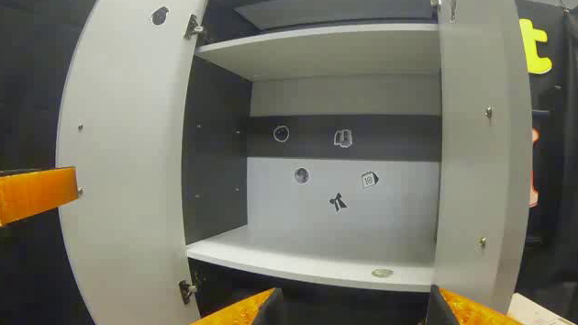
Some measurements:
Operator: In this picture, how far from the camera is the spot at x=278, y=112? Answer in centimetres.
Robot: Approx. 77.0 centimetres.
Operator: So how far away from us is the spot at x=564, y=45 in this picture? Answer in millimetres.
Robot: Approx. 658 millimetres.
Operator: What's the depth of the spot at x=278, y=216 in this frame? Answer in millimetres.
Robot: Approx. 757 millimetres.
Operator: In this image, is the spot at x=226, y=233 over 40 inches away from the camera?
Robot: No.
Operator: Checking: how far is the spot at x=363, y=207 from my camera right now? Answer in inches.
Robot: Approx. 26.5 inches.
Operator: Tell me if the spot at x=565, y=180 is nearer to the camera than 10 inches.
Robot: No.
